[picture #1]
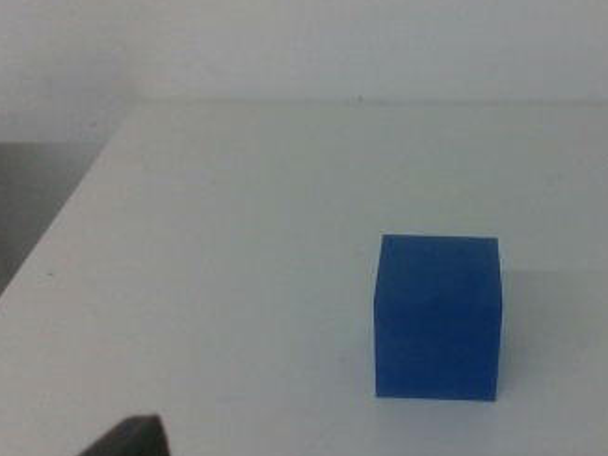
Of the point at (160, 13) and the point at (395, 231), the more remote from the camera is the point at (160, 13).
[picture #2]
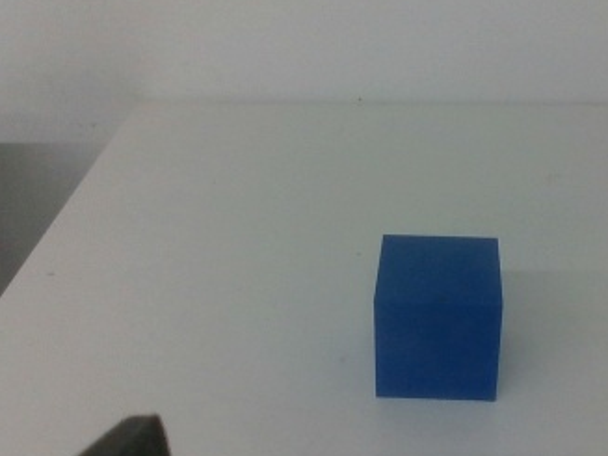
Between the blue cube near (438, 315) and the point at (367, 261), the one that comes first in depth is the blue cube near (438, 315).
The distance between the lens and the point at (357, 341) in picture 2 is 387mm.
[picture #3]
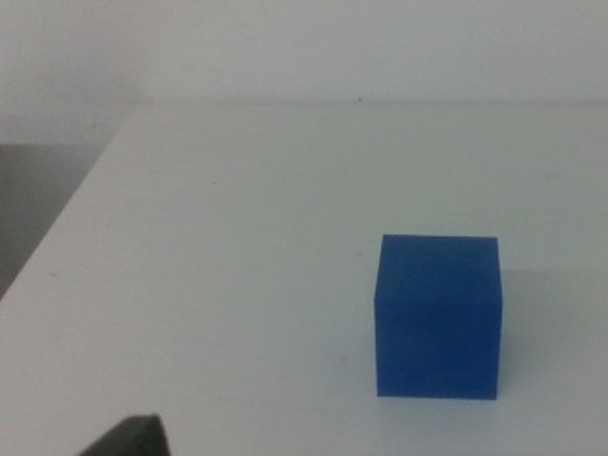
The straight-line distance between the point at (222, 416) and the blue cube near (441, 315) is 102mm.
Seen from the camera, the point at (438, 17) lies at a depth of 594mm.
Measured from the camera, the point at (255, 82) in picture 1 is 638mm away.
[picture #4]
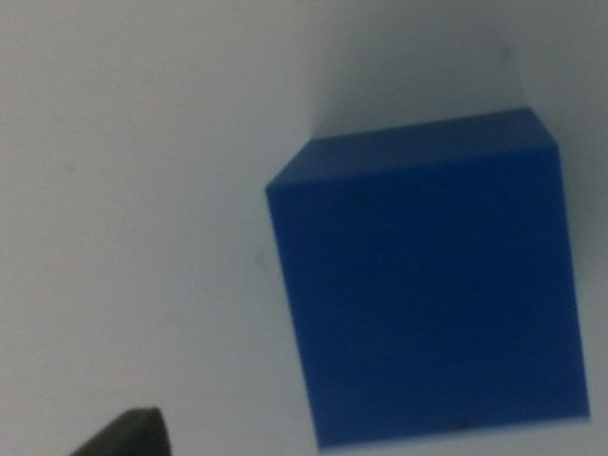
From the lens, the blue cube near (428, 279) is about 142mm away.
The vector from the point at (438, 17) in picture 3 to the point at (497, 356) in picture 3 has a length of 332mm.
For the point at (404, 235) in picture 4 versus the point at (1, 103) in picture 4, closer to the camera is the point at (404, 235) in picture 4.
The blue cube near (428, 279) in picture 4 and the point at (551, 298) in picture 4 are 22mm apart.
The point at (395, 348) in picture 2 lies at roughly 336mm from the camera.
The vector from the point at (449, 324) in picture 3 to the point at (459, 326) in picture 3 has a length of 4mm.
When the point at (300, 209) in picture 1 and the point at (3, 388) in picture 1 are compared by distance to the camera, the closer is the point at (3, 388) in picture 1.
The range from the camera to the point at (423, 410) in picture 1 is 343mm.
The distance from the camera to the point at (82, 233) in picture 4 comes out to 208mm.
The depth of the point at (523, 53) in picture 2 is 598mm.
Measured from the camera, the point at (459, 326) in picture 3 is 324mm away.
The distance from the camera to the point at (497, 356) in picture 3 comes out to 330mm.
